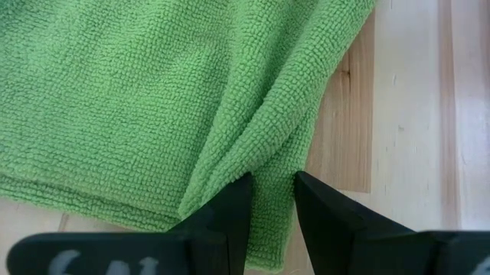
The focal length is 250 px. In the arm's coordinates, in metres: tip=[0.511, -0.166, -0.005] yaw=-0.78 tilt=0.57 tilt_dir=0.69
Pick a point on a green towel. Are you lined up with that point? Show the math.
Green towel: pixel (267, 172)
Where the gripper would land: (268, 183)
Offset right in the image ≈ -0.001 m
Offset up in the image ≈ 0.005 m
Image right, in the arm's axes = (cos(yaw), sin(yaw)) = (cos(-0.78), sin(-0.78)) = (0.711, -0.703)
Image up, in the arm's axes = (-sin(yaw), cos(yaw)) = (0.703, 0.711)
Move = offset right × image right + offset up × image up = -0.001 × (0.711, -0.703) + 0.005 × (0.703, 0.711) = (0.003, 0.004) m
Target = tip + move = (0.511, -0.166) + (0.003, 0.004) = (0.514, -0.162) m
Distance to move = √(0.003² + 0.004²) = 0.005 m
Lined up (within 0.02 m)? 0.005 < 0.02, so yes
